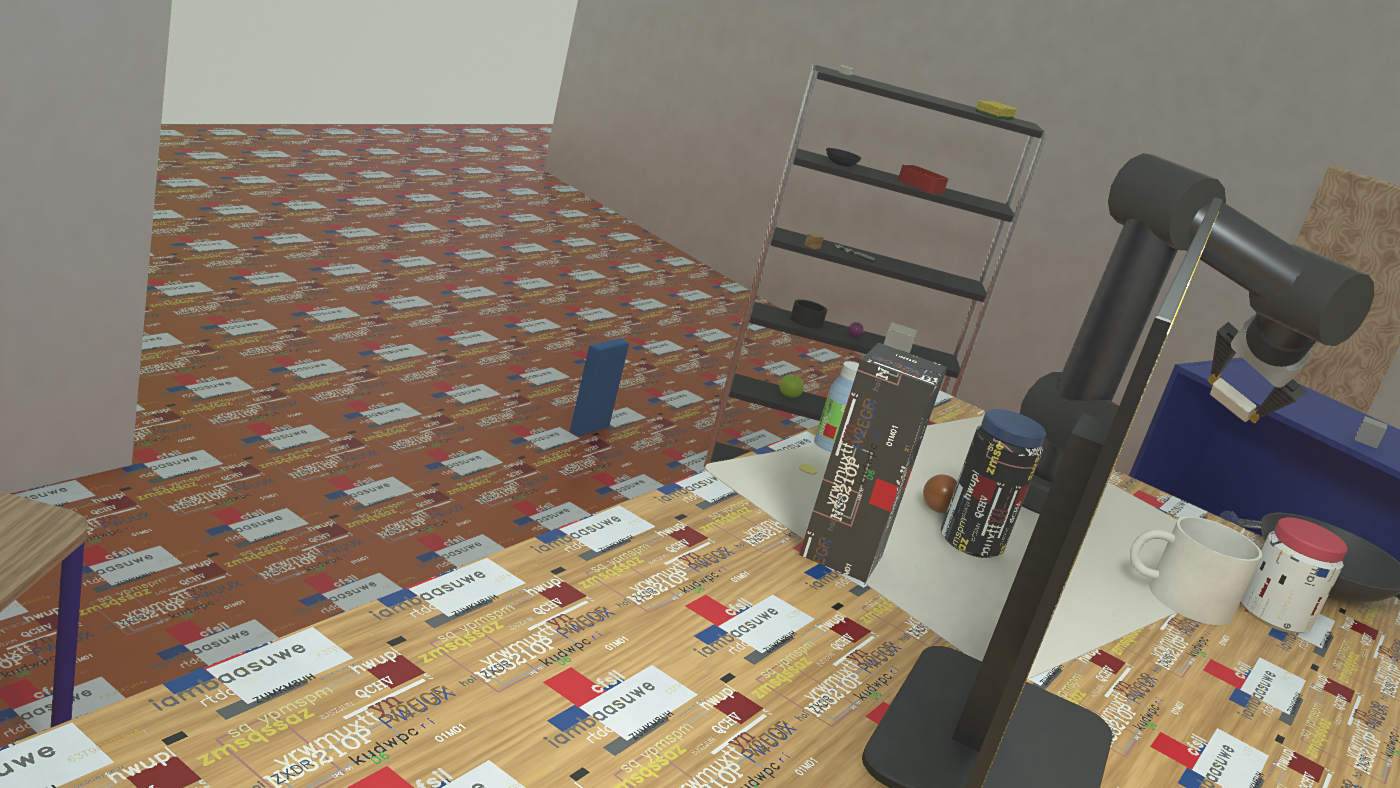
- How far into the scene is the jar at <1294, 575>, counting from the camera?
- 1.31 m.
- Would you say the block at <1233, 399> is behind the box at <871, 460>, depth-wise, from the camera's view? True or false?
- True.
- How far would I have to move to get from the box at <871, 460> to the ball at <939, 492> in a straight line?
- 0.23 m.
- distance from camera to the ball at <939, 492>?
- 1.37 m.
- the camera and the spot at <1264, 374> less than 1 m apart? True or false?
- False.
